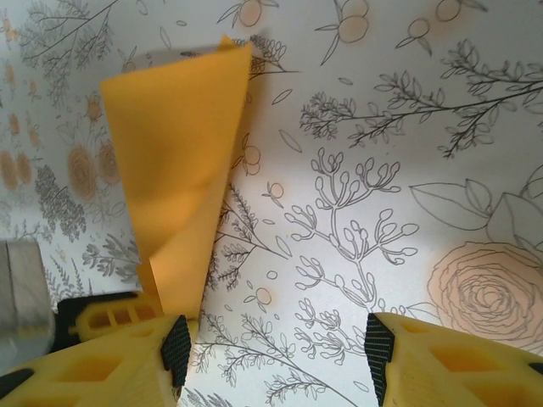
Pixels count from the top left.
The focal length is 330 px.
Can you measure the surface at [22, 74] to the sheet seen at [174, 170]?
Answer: Approximately 8.1 in.
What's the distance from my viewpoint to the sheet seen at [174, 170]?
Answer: Approximately 6.6 in.
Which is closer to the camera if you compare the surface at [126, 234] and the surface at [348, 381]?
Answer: The surface at [348, 381].
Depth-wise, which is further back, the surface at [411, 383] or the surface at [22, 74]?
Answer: The surface at [22, 74].
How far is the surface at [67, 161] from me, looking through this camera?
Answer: Approximately 10.0 in.
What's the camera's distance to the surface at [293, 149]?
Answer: Approximately 5.5 in.
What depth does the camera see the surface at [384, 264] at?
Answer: Approximately 5.0 in.
